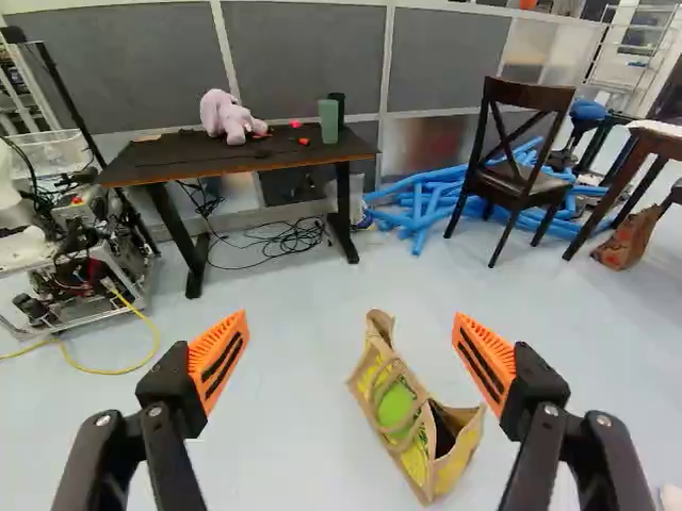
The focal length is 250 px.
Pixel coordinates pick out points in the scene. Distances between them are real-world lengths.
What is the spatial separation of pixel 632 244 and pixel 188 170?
232.1cm

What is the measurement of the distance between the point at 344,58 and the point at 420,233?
1.062m

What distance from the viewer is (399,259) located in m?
1.579

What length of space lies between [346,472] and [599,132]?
3.134 meters

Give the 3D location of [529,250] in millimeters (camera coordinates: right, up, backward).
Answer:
(1167, 100, -1671)

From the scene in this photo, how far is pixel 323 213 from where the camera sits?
1.931 metres

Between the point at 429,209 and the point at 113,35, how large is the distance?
1.821 meters

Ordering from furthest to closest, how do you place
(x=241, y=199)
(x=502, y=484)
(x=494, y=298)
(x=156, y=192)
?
(x=241, y=199)
(x=494, y=298)
(x=156, y=192)
(x=502, y=484)

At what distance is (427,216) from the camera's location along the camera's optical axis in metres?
1.698

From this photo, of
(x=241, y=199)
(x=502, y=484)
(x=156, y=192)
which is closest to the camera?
(x=502, y=484)

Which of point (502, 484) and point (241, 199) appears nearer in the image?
point (502, 484)

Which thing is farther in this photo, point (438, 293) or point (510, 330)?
point (438, 293)

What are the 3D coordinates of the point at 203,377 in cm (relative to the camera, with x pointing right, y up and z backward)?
(-7.2, -5.4, -12.4)

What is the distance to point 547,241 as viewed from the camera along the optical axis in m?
1.755

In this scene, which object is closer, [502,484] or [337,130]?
[502,484]

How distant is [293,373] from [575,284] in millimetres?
1598

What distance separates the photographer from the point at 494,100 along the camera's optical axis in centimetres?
110.9

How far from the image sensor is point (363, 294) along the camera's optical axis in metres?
1.356

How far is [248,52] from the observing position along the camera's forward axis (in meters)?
1.207

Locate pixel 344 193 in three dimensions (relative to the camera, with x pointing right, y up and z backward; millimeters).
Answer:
(-38, 404, -1418)

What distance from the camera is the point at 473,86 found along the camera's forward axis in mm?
1630

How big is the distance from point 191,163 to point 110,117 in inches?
24.84

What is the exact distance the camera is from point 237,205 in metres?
1.696
